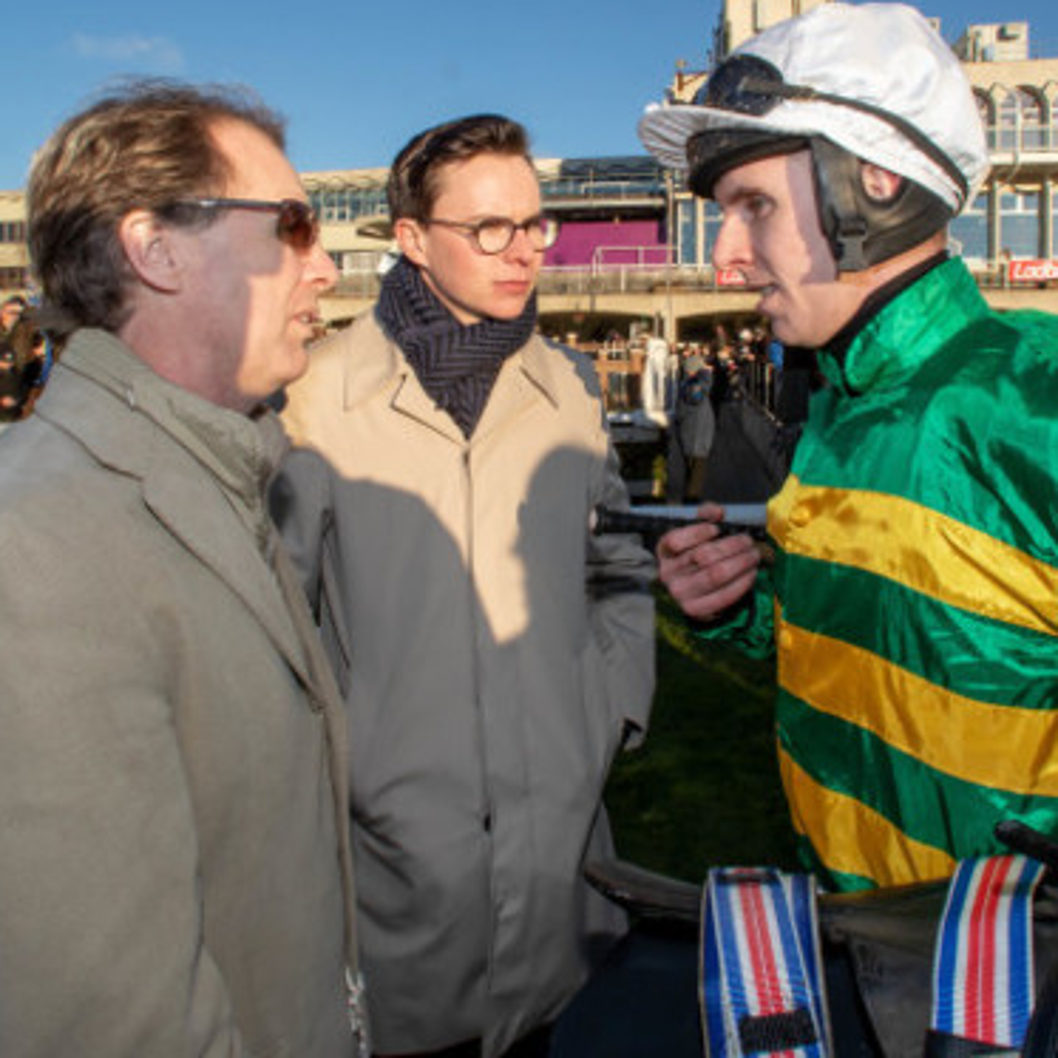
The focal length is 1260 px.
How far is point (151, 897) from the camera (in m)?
0.858
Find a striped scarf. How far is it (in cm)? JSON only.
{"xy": [449, 344], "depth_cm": 152.0}
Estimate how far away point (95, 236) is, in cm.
105.3
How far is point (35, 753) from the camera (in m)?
0.826
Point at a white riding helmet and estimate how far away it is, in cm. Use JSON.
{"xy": [841, 120], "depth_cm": 111.4}
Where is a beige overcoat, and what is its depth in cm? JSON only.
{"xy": [469, 673], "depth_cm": 142.5}
